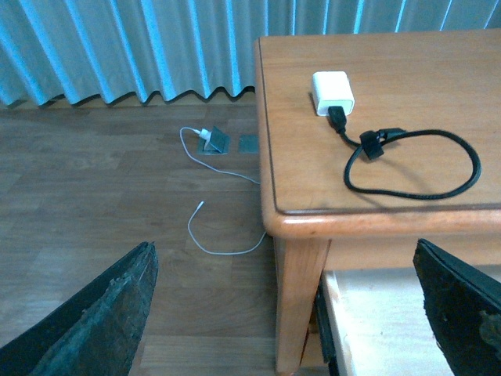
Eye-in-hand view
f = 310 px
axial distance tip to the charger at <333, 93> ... 10.0 inches
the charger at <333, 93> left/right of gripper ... right
